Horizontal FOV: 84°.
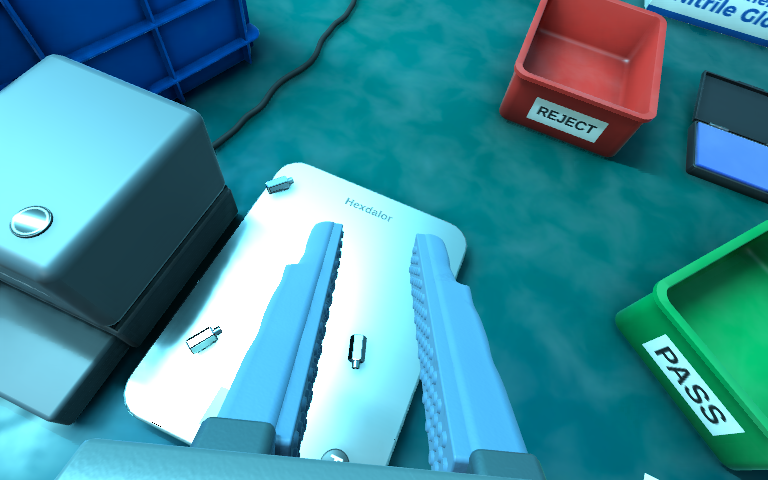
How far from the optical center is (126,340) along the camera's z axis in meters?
0.27

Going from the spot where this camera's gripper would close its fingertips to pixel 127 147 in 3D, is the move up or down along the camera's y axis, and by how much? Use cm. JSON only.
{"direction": "up", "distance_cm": 5.3}

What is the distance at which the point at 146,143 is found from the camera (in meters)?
0.23

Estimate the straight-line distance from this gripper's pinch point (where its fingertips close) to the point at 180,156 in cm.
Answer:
15.0

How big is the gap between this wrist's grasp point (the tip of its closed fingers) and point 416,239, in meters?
0.02

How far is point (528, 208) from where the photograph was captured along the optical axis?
388 mm

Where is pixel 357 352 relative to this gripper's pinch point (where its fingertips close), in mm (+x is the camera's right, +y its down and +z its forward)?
(-15, 71, 111)

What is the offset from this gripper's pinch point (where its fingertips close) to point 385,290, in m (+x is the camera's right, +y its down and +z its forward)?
(0.004, 0.034, 0.145)

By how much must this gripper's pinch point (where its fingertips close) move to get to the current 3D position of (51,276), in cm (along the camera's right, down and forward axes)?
(-15.2, 1.4, 2.9)

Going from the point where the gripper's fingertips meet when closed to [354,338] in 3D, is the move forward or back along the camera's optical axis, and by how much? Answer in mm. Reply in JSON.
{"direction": "forward", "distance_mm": 115}

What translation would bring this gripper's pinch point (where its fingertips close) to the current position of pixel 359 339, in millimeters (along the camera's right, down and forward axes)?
(-14, 63, 115)

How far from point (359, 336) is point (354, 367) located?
0.02 m

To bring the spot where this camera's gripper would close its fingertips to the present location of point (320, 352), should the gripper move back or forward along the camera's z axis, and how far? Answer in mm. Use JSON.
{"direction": "back", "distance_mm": 58}

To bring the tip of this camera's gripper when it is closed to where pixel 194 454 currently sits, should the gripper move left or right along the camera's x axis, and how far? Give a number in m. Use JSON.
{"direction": "left", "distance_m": 0.023}

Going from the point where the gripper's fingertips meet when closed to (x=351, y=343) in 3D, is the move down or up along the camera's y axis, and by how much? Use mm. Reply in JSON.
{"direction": "down", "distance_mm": 66}

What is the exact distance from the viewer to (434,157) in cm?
40.5

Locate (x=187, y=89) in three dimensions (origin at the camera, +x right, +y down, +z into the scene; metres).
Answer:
(-0.188, -0.144, 0.406)

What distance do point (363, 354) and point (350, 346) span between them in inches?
0.40

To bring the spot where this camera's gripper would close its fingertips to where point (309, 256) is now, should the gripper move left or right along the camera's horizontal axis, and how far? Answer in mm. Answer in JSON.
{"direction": "left", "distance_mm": 21}
